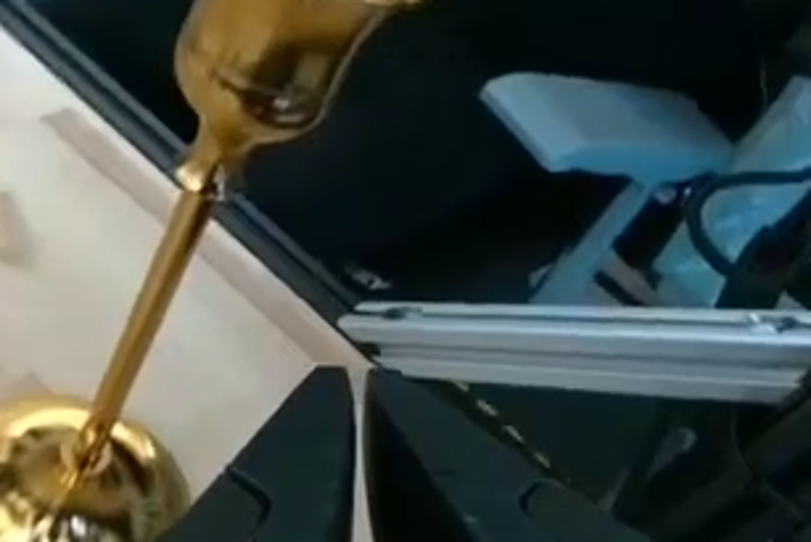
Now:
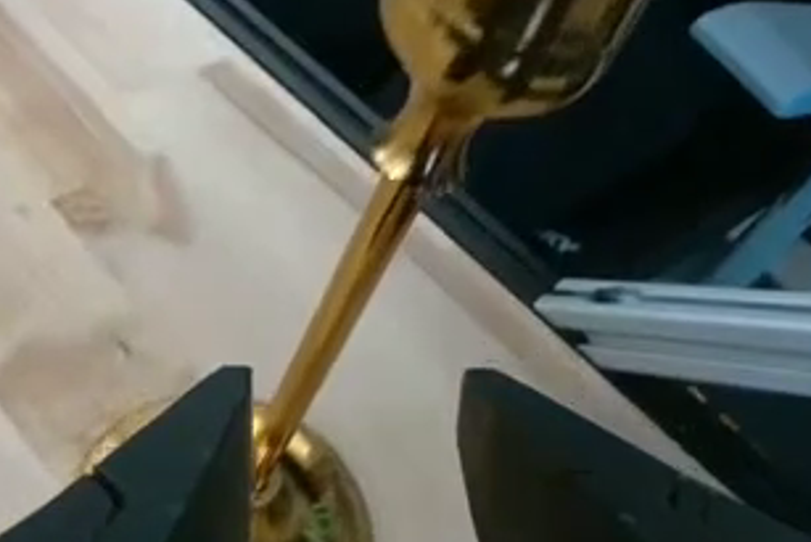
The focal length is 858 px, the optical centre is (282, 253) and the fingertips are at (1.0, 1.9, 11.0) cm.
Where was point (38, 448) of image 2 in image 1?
out of view
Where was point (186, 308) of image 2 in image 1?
[28, 323]
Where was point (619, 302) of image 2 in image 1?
[405, 318]
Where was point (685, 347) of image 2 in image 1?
[456, 353]
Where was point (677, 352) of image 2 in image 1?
[451, 358]
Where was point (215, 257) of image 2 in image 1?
[56, 280]
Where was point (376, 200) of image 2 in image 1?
[179, 211]
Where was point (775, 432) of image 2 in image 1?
[529, 418]
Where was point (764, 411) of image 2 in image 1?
[519, 401]
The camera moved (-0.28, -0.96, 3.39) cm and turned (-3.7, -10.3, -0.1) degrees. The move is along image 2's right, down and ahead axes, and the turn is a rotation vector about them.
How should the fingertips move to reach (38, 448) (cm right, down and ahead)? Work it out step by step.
Same point in image 1: out of view, so can't triangulate
Depth: about 17.5 cm
Right of the camera = (x - centre x) * depth / focal length = (38 - 282) * 17.5 / 858 = -5.0 cm
Down from the camera = (y - centre y) * depth / focal length = (448 - 253) * 17.5 / 858 = 4.0 cm
Offset = (right, down, depth) - fingertips = (-5.0, 4.0, 17.5) - (1.0, 1.9, 11.0) = (-6.0, 2.1, 6.5) cm
Would the fingertips close on that exact spot? no
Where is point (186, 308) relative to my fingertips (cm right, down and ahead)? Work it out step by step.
Same point in image 1: (28, 323)
Lens distortion: small
Corrected for the turn = (28, 323) rotated by (3.7, 10.3, 0.1) degrees = (189, 266)
Disparity in y = 266 - 308 = -42 px
Pixels from centre = 266 - 253 = 13 px
Depth = (focal length * move down - pixels from centre * move ahead) / disparity = (858 * (-0.96) - 13 * 3.39) / (-42) = (-823.68 - 44.07) / (-42) = -867.75 / (-42) = 20.7 cm
Right of the camera = (x - centre x) * depth / focal length = (186 - 282) * 20.7 / 858 = -2.3 cm
Down from the camera = (y - centre y) * depth / focal length = (308 - 253) * 20.7 / 858 = 1.3 cm
Offset = (right, down, depth) - fingertips = (-2.3, 1.3, 20.7) - (1.0, 1.9, 11.0) = (-3.3, -0.6, 9.7) cm
Would the fingertips close on that exact spot? no
